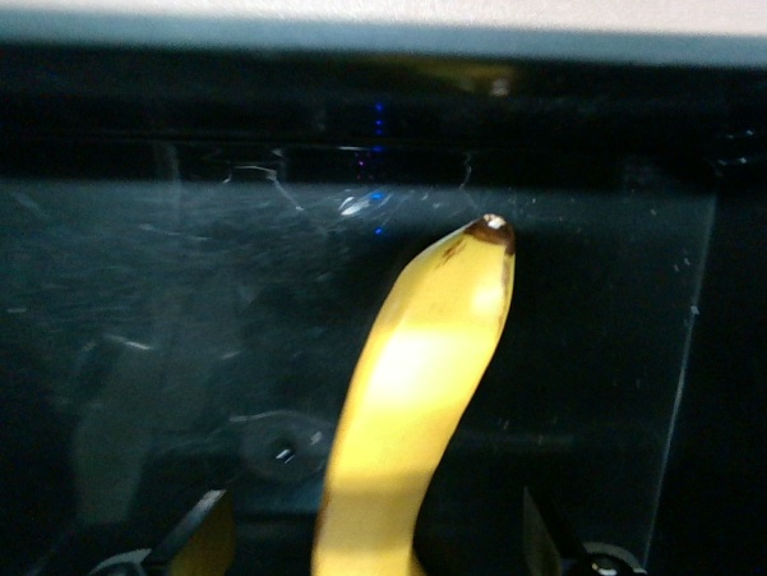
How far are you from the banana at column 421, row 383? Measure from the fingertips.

4.9 centimeters

